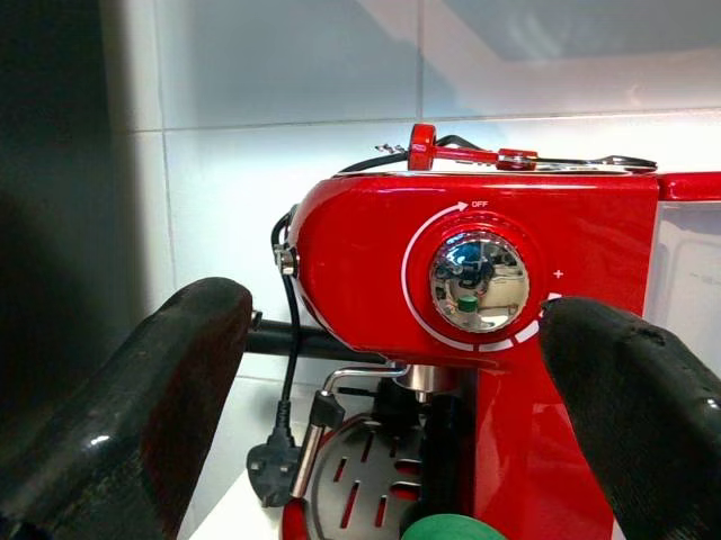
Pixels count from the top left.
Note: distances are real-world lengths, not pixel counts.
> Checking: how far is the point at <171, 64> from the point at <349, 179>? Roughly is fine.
35cm
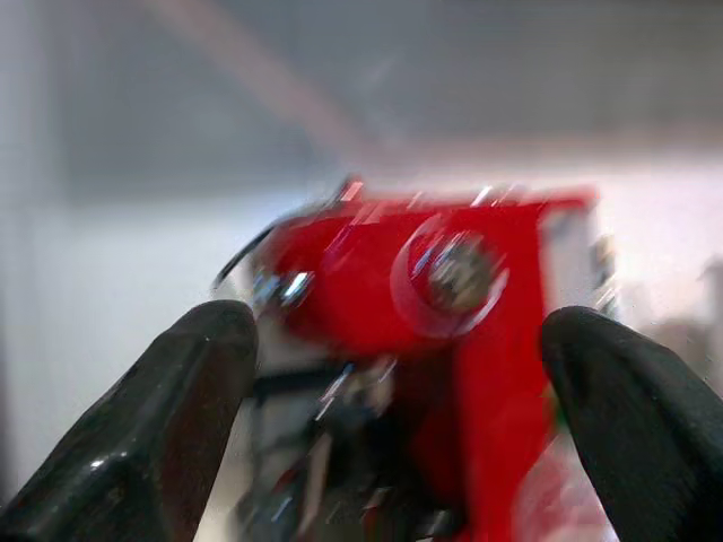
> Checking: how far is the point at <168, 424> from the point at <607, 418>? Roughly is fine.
7cm
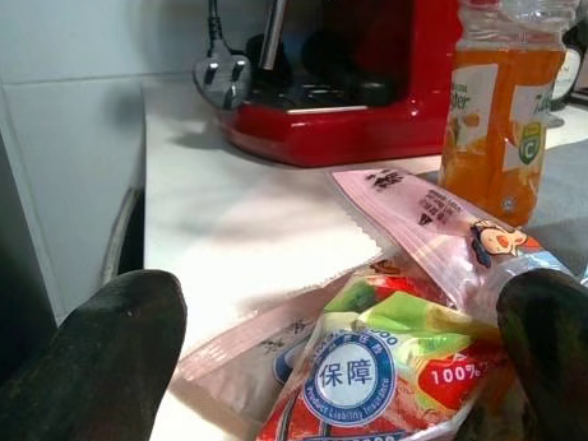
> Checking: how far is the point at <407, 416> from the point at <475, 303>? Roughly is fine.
3cm
